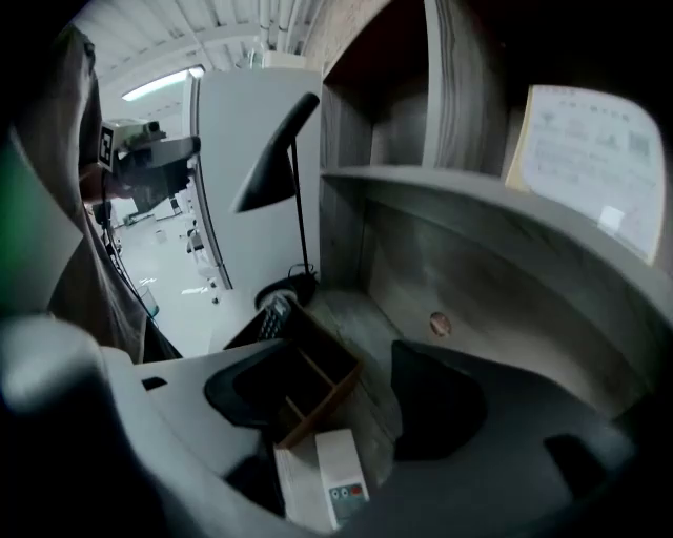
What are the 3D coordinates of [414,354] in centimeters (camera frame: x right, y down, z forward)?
(3.8, 4.6, 7.1)

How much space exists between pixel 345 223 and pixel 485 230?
331mm

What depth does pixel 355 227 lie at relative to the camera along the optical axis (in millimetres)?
453

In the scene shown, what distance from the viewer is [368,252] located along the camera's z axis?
1.527 feet

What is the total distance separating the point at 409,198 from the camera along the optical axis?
0.875 feet

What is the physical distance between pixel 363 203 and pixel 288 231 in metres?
0.437

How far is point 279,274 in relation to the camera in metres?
0.827

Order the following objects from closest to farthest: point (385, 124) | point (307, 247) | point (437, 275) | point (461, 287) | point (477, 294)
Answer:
point (477, 294) → point (461, 287) → point (437, 275) → point (385, 124) → point (307, 247)

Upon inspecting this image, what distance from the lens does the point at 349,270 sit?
20.85 inches

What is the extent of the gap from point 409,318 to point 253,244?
0.704 metres

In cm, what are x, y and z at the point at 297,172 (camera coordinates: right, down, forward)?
(-10.0, -21.5, 33.1)

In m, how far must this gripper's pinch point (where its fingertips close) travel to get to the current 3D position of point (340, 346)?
0.141

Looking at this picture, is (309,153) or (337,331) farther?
(309,153)

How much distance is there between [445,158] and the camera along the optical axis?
0.089 m

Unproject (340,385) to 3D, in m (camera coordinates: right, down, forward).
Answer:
(0.000, 0.152, 0.173)

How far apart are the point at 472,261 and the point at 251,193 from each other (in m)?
0.378

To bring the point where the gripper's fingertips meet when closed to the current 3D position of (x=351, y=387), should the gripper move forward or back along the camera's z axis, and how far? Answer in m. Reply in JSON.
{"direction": "forward", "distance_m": 0.124}

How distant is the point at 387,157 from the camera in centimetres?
30.8

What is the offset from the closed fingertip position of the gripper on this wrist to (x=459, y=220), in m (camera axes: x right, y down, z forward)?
(0.176, -0.118, 0.084)

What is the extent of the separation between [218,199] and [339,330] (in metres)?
0.683

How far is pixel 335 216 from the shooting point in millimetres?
413

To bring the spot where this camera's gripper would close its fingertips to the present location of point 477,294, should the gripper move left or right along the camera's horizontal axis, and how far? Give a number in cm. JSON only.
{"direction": "right", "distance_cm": 20.6}

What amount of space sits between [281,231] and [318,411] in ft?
2.305

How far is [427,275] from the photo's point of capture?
0.902 feet

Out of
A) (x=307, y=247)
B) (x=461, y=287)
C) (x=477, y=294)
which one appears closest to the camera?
(x=477, y=294)

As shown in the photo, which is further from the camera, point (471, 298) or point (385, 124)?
point (385, 124)
